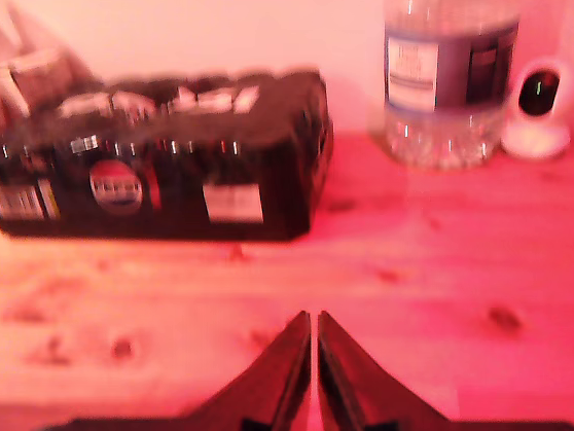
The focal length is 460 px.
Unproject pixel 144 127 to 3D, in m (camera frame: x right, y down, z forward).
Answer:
(-0.159, -0.099, 0.532)

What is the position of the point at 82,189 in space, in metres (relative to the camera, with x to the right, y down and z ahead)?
(-0.226, -0.028, 0.528)

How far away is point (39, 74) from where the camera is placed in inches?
28.00

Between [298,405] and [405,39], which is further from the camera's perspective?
[405,39]

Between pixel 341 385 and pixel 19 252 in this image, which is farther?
pixel 19 252

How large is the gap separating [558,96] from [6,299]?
2.155 ft

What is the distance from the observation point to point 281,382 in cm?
8.9

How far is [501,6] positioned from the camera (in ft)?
1.616

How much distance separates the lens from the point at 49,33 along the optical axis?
0.747 metres

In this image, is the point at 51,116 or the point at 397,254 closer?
the point at 397,254

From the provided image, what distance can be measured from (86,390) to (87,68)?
560 mm

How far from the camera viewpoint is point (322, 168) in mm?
592

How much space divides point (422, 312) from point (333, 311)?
0.078 meters

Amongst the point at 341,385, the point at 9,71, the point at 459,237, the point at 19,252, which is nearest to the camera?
the point at 341,385

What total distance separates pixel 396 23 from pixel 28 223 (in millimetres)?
496

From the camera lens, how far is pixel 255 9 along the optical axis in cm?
65.9

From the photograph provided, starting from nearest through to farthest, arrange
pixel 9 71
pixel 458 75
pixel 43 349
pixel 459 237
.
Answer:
pixel 43 349 < pixel 459 237 < pixel 458 75 < pixel 9 71

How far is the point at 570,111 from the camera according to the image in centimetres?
56.6

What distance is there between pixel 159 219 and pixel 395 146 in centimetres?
32.9

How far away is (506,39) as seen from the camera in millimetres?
515

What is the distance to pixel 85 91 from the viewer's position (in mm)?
673

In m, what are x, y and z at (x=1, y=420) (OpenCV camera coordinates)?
(-0.222, 0.160, 0.368)

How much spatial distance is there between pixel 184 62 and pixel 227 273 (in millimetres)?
389
